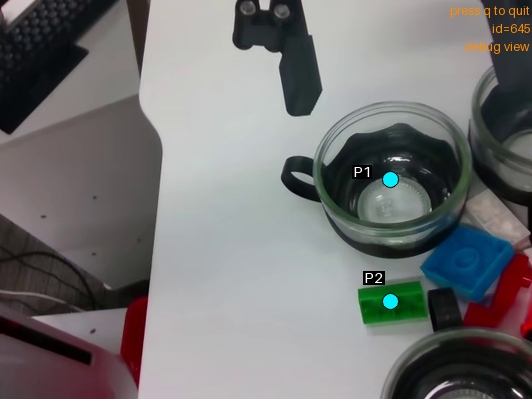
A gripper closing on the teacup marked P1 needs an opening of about 81 mm.
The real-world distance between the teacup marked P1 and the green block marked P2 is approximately 79 mm.
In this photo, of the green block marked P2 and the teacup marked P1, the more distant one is the teacup.
